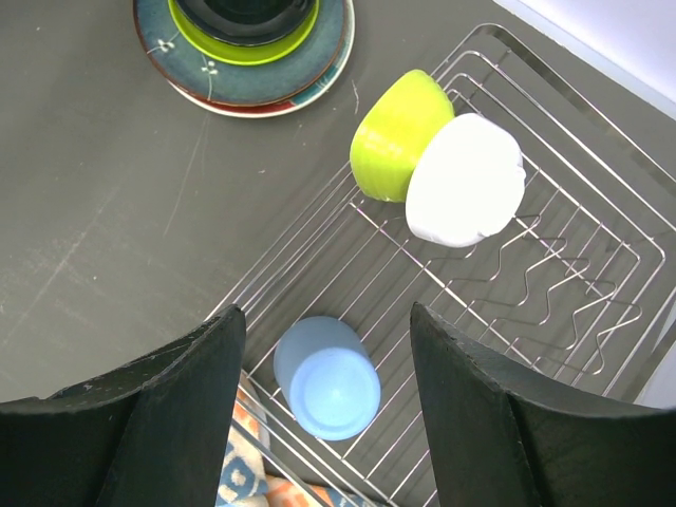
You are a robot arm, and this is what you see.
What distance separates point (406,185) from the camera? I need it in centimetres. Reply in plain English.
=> Point (406,185) lies at roughly 32.8 centimetres from the camera.
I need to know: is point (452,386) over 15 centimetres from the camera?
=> No
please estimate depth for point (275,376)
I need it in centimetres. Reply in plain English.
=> In camera coordinates, point (275,376) has a depth of 40.8 centimetres.
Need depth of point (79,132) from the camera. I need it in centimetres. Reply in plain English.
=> Along the camera's viewing axis, point (79,132) is 42.1 centimetres out.
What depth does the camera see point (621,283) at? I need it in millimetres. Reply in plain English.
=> The camera is separated from point (621,283) by 459 millimetres.
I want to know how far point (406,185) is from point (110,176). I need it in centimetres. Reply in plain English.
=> The actual distance between point (406,185) and point (110,176) is close to 30.2 centimetres.
